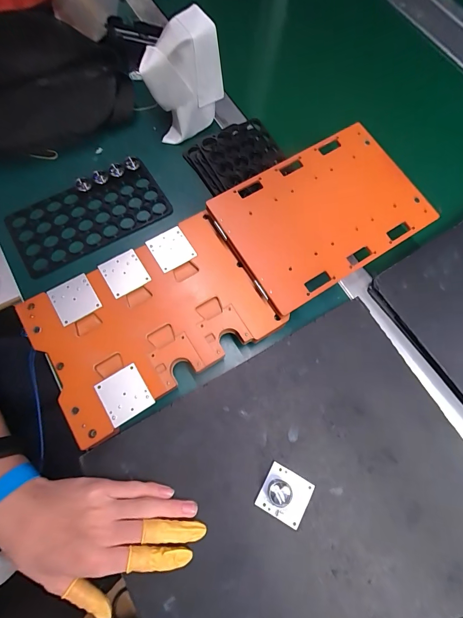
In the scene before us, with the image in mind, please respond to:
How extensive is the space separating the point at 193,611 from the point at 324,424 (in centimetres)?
20.9

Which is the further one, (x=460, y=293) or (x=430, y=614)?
(x=460, y=293)

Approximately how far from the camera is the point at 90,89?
1.431ft

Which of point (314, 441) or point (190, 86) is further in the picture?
point (190, 86)

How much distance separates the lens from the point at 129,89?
46.0 centimetres

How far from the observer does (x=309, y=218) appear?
14.24 inches

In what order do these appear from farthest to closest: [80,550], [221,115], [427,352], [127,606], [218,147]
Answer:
[127,606]
[221,115]
[218,147]
[427,352]
[80,550]

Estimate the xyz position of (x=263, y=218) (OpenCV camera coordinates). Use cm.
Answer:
(3.7, -10.5, 36.2)

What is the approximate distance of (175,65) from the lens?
378 millimetres

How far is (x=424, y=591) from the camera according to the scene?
0.290 m

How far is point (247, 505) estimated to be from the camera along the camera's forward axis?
1.014ft

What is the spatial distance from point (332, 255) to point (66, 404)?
1.052 ft

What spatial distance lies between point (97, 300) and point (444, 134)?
35.49 inches

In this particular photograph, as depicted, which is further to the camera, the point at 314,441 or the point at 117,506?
the point at 314,441

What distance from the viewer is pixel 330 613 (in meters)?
0.286

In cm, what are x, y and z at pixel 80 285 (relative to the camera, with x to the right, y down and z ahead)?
(-16.8, -2.7, 34.5)

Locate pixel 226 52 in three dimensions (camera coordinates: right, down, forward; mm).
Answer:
(-13, -665, 805)

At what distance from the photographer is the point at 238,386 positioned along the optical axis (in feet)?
1.131

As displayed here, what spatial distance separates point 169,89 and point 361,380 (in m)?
0.431

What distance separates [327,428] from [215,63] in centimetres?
45.4

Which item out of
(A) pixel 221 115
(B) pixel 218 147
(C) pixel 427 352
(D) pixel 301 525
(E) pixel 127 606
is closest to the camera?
(D) pixel 301 525

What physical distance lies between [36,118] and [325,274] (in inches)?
17.61

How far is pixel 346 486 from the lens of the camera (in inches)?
12.51
